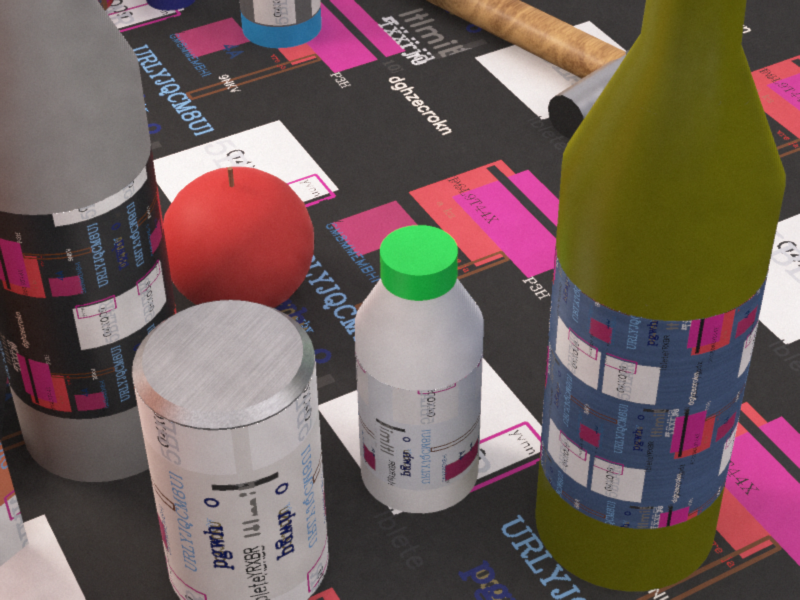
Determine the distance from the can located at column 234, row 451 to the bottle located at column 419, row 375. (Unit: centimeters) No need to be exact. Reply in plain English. My estimate is 9 cm.
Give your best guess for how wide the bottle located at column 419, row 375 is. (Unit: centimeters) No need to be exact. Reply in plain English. My estimate is 5 cm.
